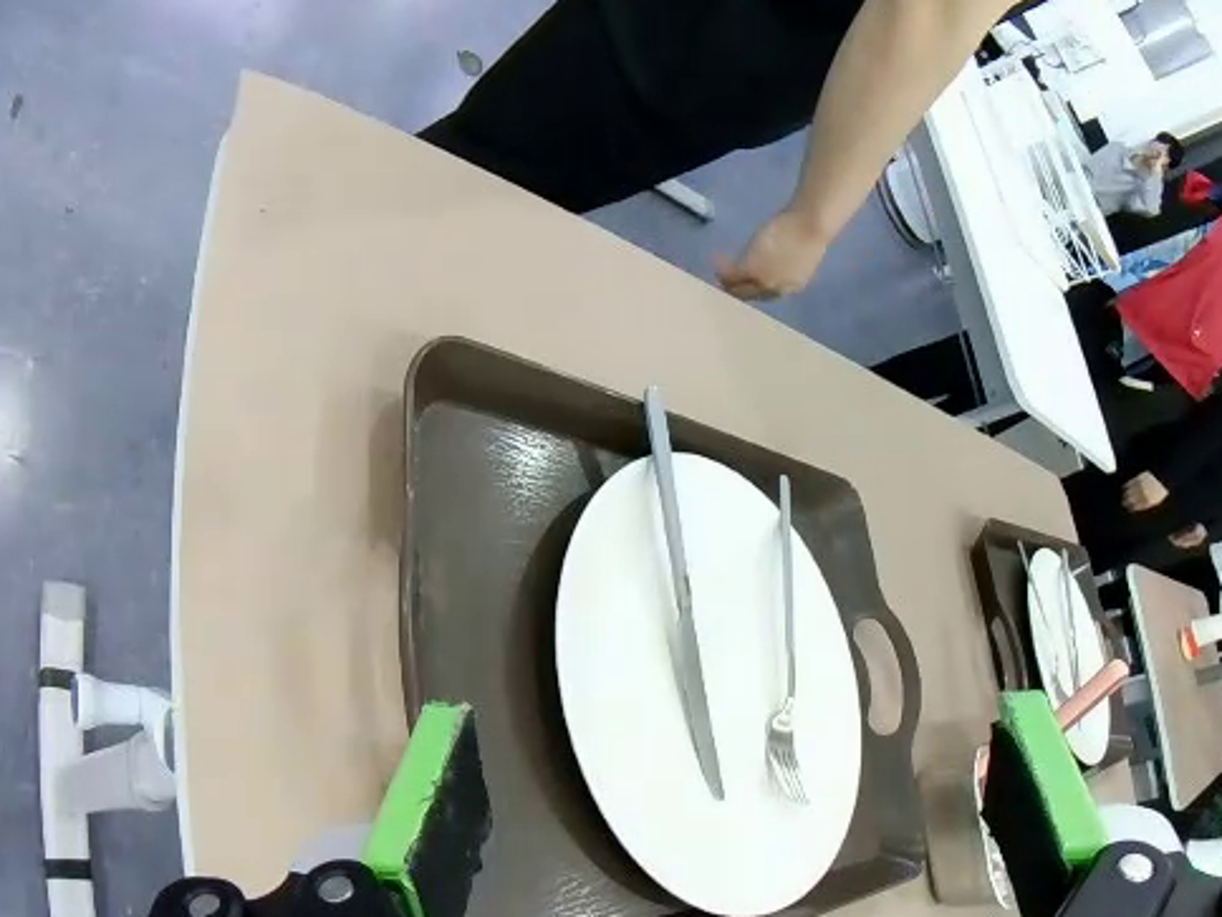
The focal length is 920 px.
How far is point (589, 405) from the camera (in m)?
0.47
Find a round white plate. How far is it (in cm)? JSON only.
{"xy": [612, 706], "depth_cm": 41.5}
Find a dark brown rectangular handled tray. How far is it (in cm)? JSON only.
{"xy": [478, 483], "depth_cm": 41.7}
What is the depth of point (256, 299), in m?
0.35
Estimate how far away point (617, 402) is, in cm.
47.3
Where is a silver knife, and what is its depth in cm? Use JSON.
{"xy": [685, 607], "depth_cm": 47.1}
